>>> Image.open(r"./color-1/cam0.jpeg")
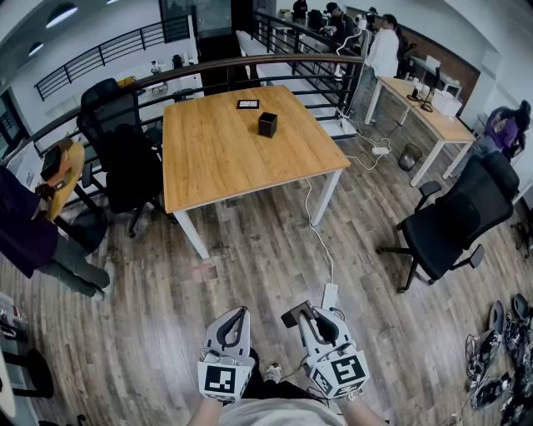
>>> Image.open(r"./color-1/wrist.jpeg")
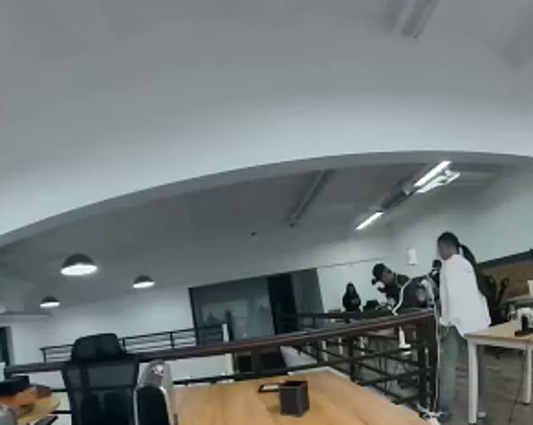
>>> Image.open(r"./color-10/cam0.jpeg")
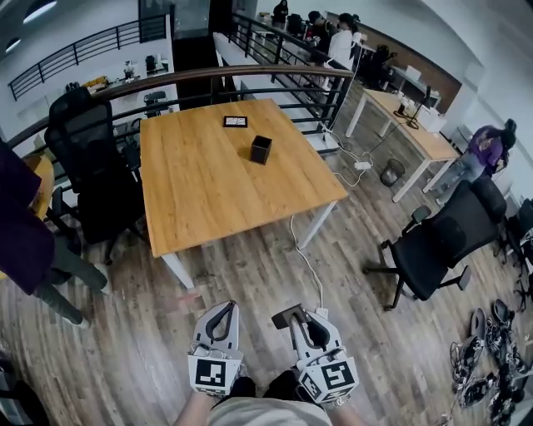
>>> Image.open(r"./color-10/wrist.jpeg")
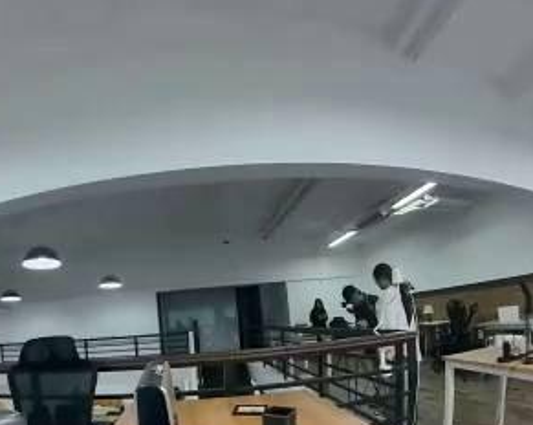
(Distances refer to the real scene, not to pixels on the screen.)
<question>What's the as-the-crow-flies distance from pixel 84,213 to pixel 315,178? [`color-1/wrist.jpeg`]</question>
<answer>4.68 metres</answer>
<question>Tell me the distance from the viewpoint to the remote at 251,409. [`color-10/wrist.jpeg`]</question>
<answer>1.11 metres</answer>
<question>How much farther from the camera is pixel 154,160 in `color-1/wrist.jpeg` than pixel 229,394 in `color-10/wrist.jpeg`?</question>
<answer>0.68 metres</answer>
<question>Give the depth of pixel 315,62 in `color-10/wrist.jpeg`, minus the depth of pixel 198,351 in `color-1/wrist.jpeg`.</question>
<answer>0.92 metres</answer>
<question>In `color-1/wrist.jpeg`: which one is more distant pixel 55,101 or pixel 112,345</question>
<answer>pixel 55,101</answer>
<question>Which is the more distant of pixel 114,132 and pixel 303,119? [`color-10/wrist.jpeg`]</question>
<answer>pixel 303,119</answer>
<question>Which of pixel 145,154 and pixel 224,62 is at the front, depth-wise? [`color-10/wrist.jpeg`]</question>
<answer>pixel 145,154</answer>
